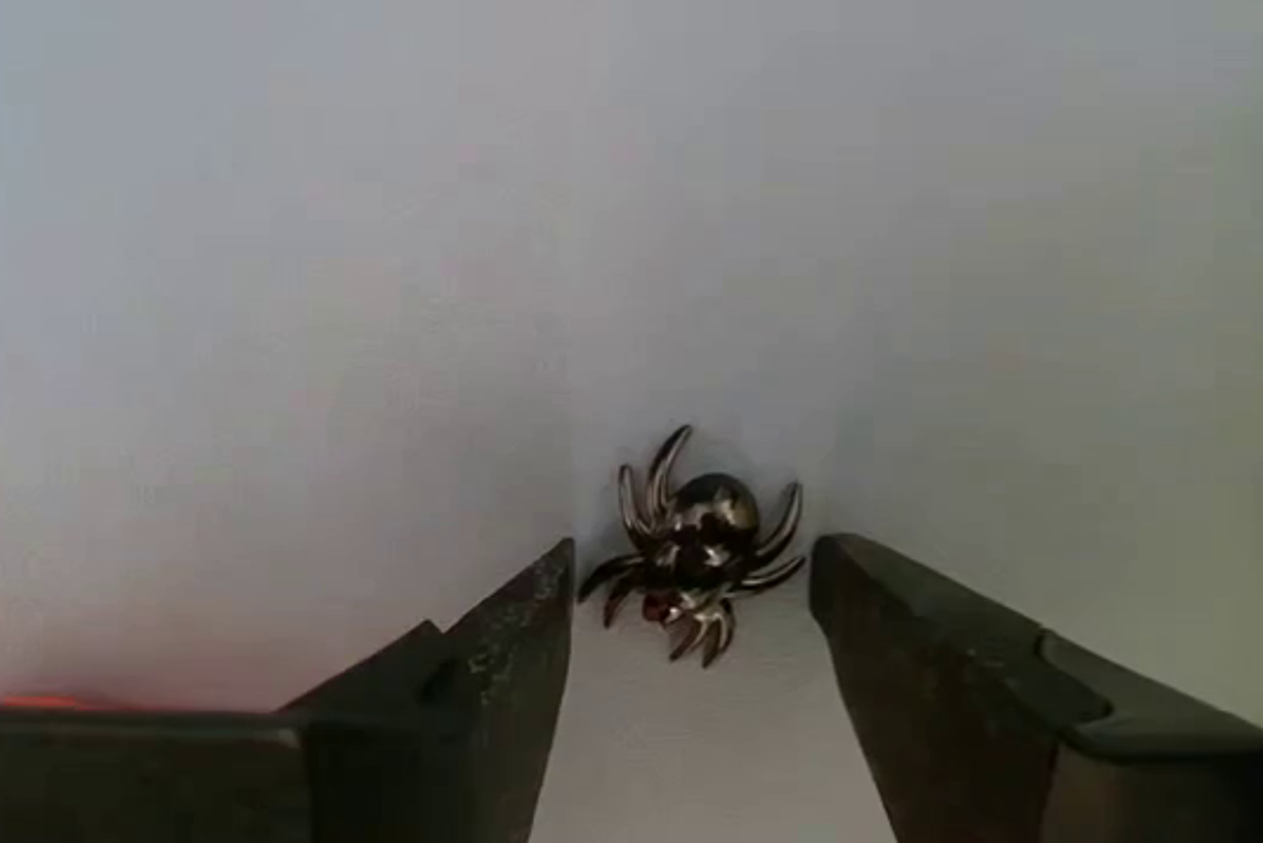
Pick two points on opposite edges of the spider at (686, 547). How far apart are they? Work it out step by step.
Real size ≈ 2.4 cm
Opposite edges: (621, 512), (767, 590)
Size in the image = √((767 - 621)² + (590 - 512)²) = 166 px
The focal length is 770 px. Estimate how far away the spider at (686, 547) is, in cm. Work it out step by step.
Distance from the camera = focal length · real size / size in the image = 770 · 2.4 / 166 = 11.1 cm
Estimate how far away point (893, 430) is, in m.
0.104
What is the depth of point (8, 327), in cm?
10.4
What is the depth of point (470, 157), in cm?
9.9
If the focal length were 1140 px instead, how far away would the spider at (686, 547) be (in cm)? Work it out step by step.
Distance from the camera = focal length · real size / size in the image = 1140 · 2.4 / 166 = 16.5 cm
